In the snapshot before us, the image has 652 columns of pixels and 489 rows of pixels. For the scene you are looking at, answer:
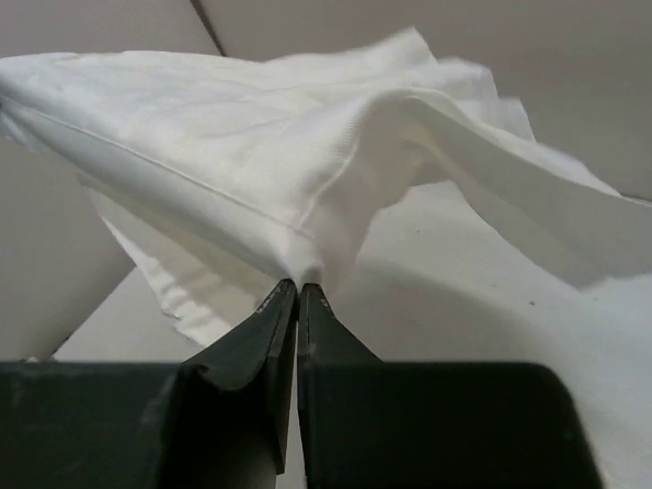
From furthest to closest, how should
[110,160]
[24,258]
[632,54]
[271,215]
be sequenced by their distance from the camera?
[24,258], [632,54], [110,160], [271,215]

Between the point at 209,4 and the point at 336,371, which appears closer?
the point at 336,371

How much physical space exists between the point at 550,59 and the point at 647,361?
36.5 centimetres

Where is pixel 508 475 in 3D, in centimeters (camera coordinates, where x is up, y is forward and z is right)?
(-1.6, 3.0, 1.3)

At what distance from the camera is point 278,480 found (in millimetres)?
532

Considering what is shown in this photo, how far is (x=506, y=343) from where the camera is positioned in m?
0.534

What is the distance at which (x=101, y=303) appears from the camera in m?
0.854

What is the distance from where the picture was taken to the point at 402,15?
582 mm

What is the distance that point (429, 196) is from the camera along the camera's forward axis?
71.5cm

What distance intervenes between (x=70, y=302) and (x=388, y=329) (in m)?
0.611

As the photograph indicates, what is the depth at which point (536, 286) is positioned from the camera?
0.561m

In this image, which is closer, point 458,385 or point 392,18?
point 458,385

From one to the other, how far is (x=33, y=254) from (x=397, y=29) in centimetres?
69.9

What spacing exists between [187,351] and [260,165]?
59.4 cm

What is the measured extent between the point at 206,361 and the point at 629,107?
625mm

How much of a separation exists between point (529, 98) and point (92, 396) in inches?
25.64

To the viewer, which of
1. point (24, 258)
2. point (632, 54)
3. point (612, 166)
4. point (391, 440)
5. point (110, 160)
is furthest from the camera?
point (24, 258)

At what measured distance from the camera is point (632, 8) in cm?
44.1

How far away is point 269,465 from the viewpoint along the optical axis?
0.264ft

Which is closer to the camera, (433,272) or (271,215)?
(271,215)

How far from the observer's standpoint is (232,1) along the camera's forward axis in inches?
28.09

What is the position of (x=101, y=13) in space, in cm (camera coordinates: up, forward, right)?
(35.5, 64.7, -34.6)

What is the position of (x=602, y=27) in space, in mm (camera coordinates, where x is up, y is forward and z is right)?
(236, 468, 301)
